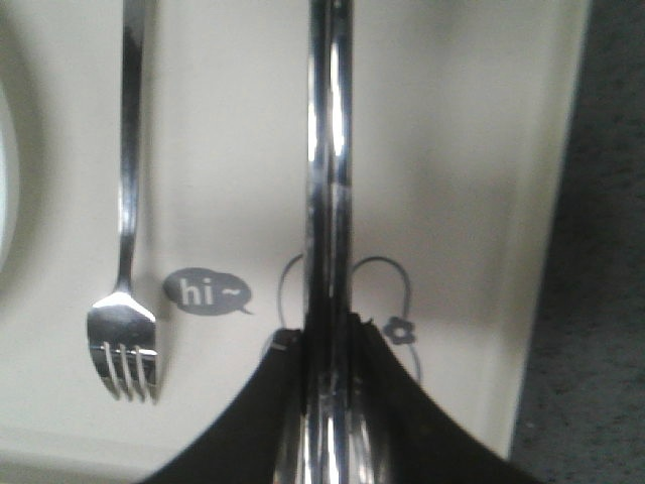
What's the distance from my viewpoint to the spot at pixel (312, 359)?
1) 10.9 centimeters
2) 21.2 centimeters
1

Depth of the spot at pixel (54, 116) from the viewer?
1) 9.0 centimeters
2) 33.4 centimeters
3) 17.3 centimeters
3

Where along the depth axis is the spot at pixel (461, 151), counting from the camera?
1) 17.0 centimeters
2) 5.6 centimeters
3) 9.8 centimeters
1

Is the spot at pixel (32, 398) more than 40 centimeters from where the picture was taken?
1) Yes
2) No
2

